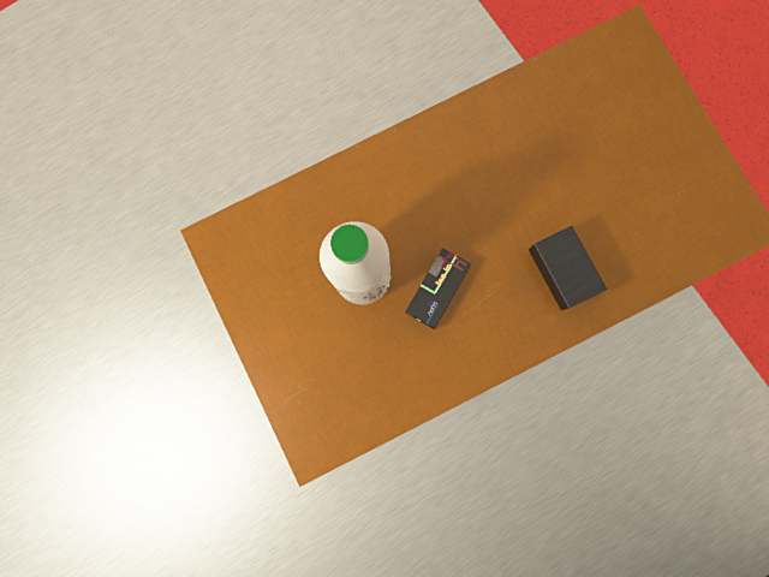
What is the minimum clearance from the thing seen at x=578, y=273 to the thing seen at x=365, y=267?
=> 15.1 centimetres
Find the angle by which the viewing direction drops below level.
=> 82°
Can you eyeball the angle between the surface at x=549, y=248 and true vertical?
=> 90°
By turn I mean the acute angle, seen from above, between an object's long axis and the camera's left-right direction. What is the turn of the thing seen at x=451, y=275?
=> 60°
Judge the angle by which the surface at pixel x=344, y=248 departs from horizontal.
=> 0°
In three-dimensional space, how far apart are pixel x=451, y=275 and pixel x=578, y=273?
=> 13.0 centimetres
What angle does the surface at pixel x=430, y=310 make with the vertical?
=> 90°
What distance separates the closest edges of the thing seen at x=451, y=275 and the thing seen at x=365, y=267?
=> 2.9 centimetres
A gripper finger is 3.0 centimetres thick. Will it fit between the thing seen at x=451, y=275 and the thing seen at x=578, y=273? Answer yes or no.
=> Yes
